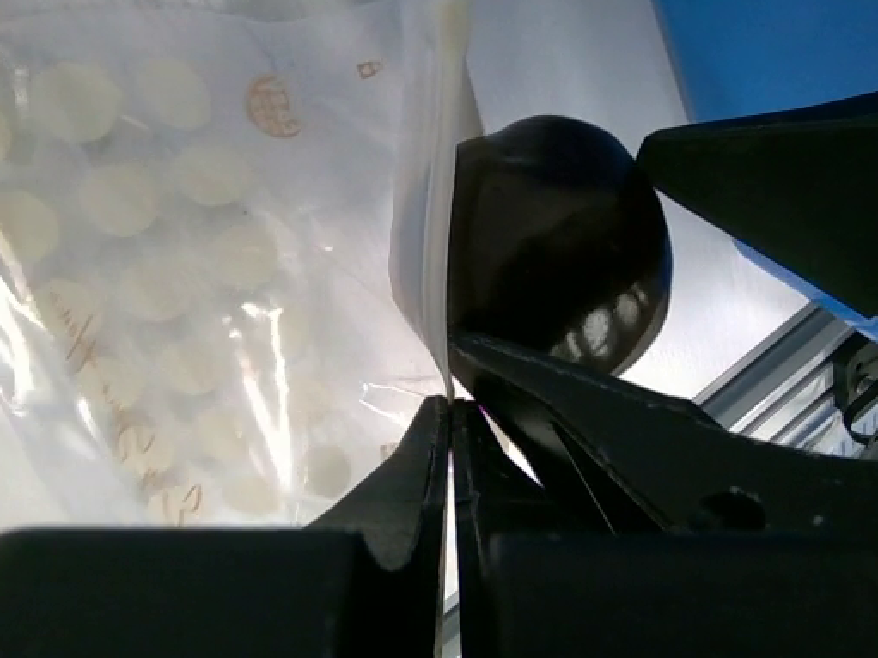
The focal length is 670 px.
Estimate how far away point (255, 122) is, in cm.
18.8
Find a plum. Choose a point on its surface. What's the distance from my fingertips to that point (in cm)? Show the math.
Where the fingertips would meet: at (456, 414), depth ≈ 14.9 cm
Plum: at (557, 244), depth ≈ 13.3 cm
Ahead = object depth - fingertip depth = 13.3 - 14.9 = -1.6 cm
Right of the fingertips ≈ 2.0 cm
Down from the fingertips ≈ -3.6 cm
Straight-line distance = √(ahead² + right² + down²) = √((-1.6)² + 2.0² + (-3.6)²) = 4.4 cm
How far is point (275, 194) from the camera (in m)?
0.200
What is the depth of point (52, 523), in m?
0.208
